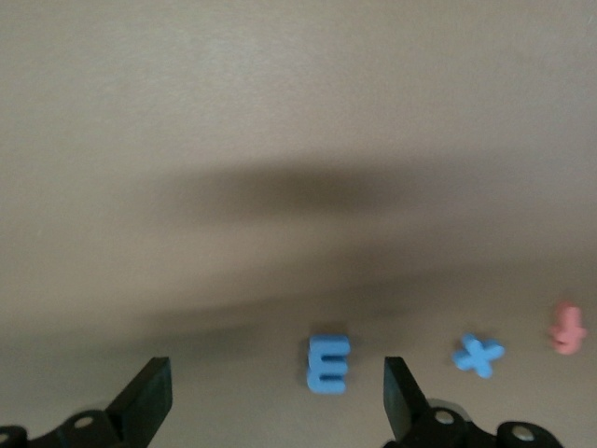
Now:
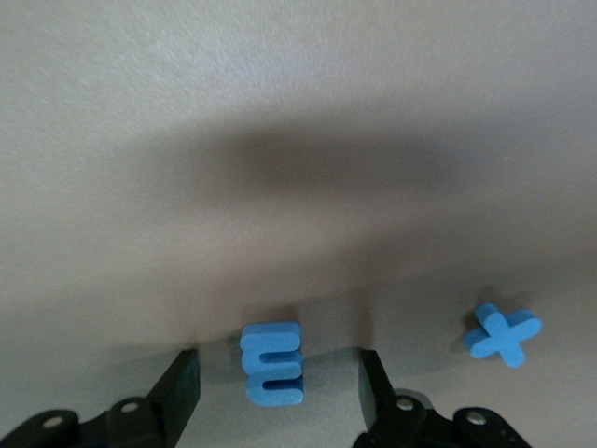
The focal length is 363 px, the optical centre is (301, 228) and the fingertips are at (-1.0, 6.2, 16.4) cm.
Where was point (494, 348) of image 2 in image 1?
[472, 364]
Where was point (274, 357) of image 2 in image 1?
[331, 359]
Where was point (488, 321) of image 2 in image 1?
[470, 345]
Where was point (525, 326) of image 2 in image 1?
[494, 350]
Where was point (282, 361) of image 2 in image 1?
[336, 362]
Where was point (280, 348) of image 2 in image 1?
[336, 353]
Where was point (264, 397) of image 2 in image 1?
[318, 385]
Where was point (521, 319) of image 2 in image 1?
[492, 346]
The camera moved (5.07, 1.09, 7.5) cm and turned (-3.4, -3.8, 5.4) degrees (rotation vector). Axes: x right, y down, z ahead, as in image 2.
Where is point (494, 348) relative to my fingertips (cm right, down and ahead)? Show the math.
In image 1: (472, 364)
Lens distortion: small
Corrected for the turn = (472, 364) rotated by (3.4, 3.8, -5.4) degrees = (510, 326)
Disparity in y = 326 - 348 = -22 px
Pixels from centre = 326 - 228 = 98 px
Depth = (focal length * move down - pixels from centre * move ahead) / disparity = (363 * 1.09 - 98 * 7.5) / (-22) = (395.67 - 735) / (-22) = -339.33 / (-22) = 15.4 cm
Right of the camera: about 8.3 cm
Down from the camera: about 5.2 cm
From the fingertips = (right, down, depth) - fingertips = (8.3, 5.2, 15.4) - (-1.0, 6.2, 16.4) = (9.3, -1.0, -1.0) cm
Between the fingers? no
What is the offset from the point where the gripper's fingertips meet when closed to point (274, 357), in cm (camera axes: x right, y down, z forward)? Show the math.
In image 1: (331, 359)
Lens distortion: small
Corrected for the turn = (331, 359) rotated by (3.4, 3.8, -5.4) degrees = (366, 332)
Disparity in x = 366 - 274 = 92 px
Pixels from centre = 366 - 301 = 65 px
Depth = (focal length * move right - pixels from centre * move ahead) / disparity = (363 * 5.07 - 65 * 7.5) / 92 = (1840.41 - 487.5) / 92 = 1352.91 / 92 = 14.7 cm
Right of the camera = (x - centre x) * depth / focal length = (274 - 301) * 14.7 / 363 = -1.1 cm
Down from the camera = (y - centre y) * depth / focal length = (357 - 228) * 14.7 / 363 = 5.2 cm
From the fingertips = (right, down, depth) - fingertips = (-1.1, 5.2, 14.7) - (-1.0, 6.2, 16.4) = (-0.1, -1.0, -1.7) cm
Between the fingers? maybe
